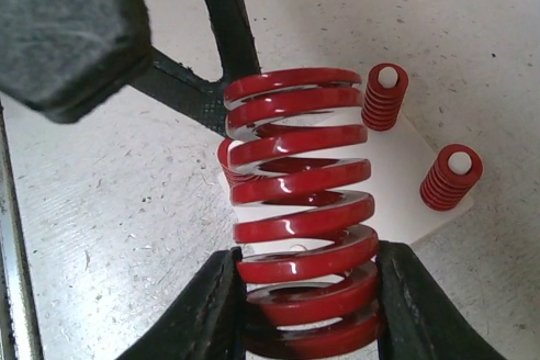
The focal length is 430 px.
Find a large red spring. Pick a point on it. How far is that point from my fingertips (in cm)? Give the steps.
Where the fingertips would meet: at (303, 268), depth ≈ 9.6 cm
Large red spring: at (265, 100), depth ≈ 9.5 cm
Forward = object depth - fingertip depth = 9.5 - 9.6 = -0.1 cm
Right of the fingertips ≈ -0.9 cm
Down from the fingertips ≈ -3.8 cm
Straight-line distance = √(forward² + right² + down²) = √((-0.1)² + (-0.9)² + (-3.8)²) = 3.9 cm
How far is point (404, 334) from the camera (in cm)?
6.8
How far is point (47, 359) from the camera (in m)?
0.280
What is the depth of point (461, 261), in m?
0.309
